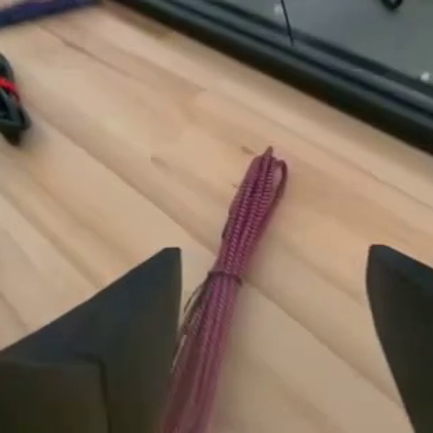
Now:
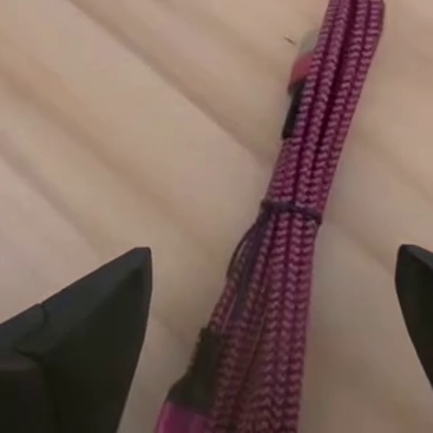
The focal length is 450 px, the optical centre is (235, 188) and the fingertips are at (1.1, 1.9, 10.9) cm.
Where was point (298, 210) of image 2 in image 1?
[226, 275]
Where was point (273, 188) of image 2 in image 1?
[215, 265]
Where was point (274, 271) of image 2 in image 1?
[211, 308]
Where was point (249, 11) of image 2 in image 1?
[212, 170]
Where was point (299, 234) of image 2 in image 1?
[226, 288]
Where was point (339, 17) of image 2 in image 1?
[255, 170]
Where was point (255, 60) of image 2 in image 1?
[214, 197]
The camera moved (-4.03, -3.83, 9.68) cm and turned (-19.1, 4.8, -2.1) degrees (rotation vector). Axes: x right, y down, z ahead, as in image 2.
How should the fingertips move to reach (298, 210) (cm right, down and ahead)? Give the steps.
Same point in image 1: (226, 275)
Lens distortion: small
With the camera's turn undone = (226, 275) rotated by (19.1, -4.8, 2.1) degrees = (188, 122)
Shift in x = 188 - 298 = -110 px
Pixels from centre = 188 - 235 = -47 px
Depth = (focal length * move right - pixels from centre * move ahead) / shift = (450 * (-4.03) - (-47) * 9.68) / (-110) = (-1813.5 - (-454.96)) / (-110) = -1358.54 / (-110) = 12.4 cm
Right of the camera = (x - centre x) * depth / focal length = (298 - 235) * 12.4 / 450 = 1.7 cm
Down from the camera = (y - centre y) * depth / focal length = (210 - 188) * 12.4 / 450 = 0.6 cm
Offset = (right, down, depth) - fingertips = (1.7, 0.6, 12.4) - (1.1, 1.9, 10.9) = (0.6, -1.3, 1.5) cm
Would the fingertips close on that exact spot? no
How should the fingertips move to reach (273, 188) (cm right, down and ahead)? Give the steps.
Same point in image 1: (215, 265)
Lens distortion: small
With the camera's turn undone = (215, 265) rotated by (19.1, -4.8, 2.1) degrees = (177, 112)
Shift in x = 177 - 273 = -96 px
Pixels from centre = 177 - 235 = -58 px
Depth = (focal length * move right - pixels from centre * move ahead) / shift = (450 * (-4.03) - (-58) * 9.68) / (-96) = (-1813.5 - (-561.44)) / (-96) = -1252.06 / (-96) = 13.0 cm
Right of the camera = (x - centre x) * depth / focal length = (273 - 235) * 13.0 / 450 = 1.1 cm
Down from the camera = (y - centre y) * depth / focal length = (188 - 188) * 13.0 / 450 = 0.0 cm
Offset = (right, down, depth) - fingertips = (1.1, 0.0, 13.0) - (1.1, 1.9, 10.9) = (0.0, -1.9, 2.1) cm
Would the fingertips close on that exact spot? no
